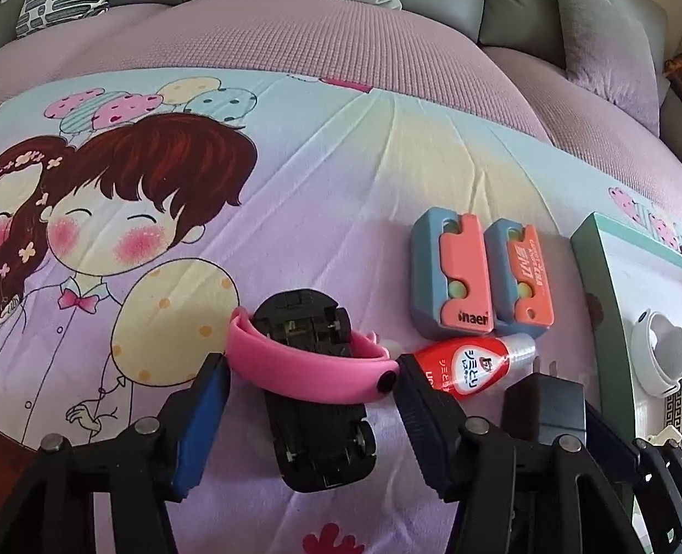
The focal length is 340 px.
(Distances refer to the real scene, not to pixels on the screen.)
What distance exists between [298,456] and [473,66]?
0.53 m

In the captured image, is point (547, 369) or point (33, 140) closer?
point (547, 369)

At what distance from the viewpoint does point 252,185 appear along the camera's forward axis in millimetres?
185

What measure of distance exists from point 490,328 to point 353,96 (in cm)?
22.6

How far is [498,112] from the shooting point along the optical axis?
1.129 feet

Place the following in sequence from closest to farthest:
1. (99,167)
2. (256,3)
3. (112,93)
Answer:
1. (99,167)
2. (112,93)
3. (256,3)

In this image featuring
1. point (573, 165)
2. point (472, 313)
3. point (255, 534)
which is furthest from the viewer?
point (573, 165)

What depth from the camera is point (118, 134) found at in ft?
0.63

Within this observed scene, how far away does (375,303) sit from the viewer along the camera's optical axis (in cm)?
16.0

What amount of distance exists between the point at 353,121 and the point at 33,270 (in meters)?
0.24

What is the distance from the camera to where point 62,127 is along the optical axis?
0.19 m

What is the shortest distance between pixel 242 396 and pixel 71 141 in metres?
0.23

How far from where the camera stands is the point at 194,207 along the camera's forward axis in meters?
0.17

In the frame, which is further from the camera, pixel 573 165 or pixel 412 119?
pixel 573 165

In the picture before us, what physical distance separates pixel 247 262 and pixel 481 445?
129mm

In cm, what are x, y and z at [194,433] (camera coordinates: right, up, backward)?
(-3.8, -4.2, -7.6)

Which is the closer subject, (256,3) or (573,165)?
(573,165)

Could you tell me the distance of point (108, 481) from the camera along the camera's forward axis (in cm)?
5.6

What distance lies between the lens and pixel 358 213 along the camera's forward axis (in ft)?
0.61

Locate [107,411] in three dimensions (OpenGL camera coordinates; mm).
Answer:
(-98, -58, -110)

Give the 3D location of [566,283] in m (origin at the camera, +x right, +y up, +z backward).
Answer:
(0.153, -0.004, -0.191)

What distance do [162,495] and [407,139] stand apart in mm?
253

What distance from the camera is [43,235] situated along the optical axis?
0.14 metres
